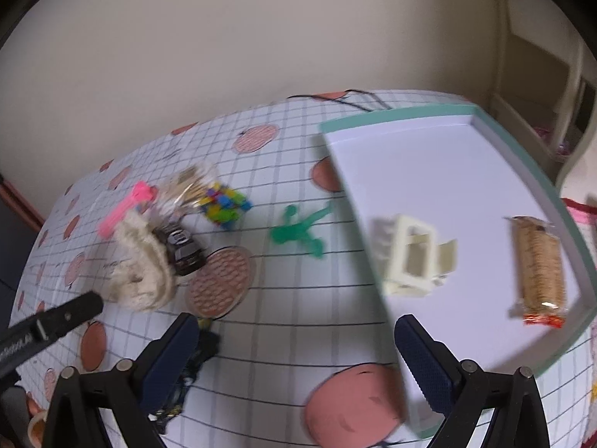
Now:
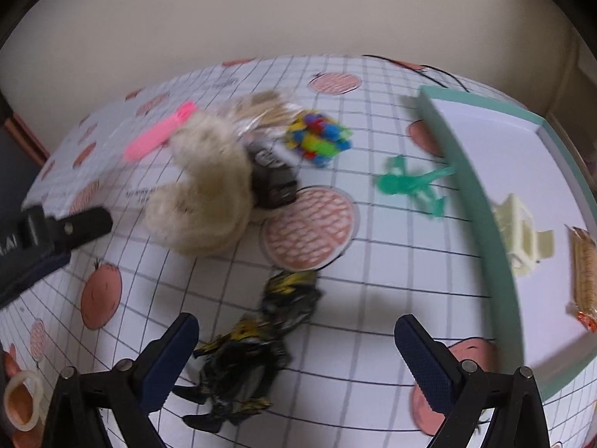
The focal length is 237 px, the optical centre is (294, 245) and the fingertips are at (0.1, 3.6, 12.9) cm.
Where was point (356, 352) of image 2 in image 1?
[252, 378]
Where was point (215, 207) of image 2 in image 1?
[147, 279]
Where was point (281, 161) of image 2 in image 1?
[186, 238]
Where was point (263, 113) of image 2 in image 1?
[184, 191]
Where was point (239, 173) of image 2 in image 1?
[155, 255]
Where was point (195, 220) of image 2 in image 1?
[138, 288]
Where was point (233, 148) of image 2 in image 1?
[147, 238]
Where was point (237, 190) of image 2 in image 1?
[156, 267]
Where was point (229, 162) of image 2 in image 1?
[147, 248]
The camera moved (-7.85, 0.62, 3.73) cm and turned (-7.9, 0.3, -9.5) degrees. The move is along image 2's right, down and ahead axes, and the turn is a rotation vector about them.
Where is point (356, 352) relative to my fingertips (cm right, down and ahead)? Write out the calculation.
Same point in image 1: (252, 378)
Lens distortion: too large to triangulate
Depth by eye ≈ 12.0 cm
Right of the camera ≈ 3.5 cm
Down from the camera ≈ 6.0 cm
Offset = (right, down, depth) − fingertips = (3.5, 6.0, 12.0) − (0.1, 3.6, 12.9) = (3.4, 2.4, -0.9) cm
Is that point where the fingertips would close? no
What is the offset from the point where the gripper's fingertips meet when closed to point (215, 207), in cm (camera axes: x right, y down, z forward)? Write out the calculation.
Same point in image 1: (147, 279)
Lens distortion: too large to triangulate
Depth by eye ≈ 13.2 cm
Right of the camera ≈ -4.6 cm
Down from the camera ≈ -2.2 cm
Offset = (right, down, depth) − fingertips = (-4.6, -2.2, 13.2) − (0.1, 3.6, 12.9) = (-4.7, -5.8, 0.3) cm
Is that point where the fingertips would close? no
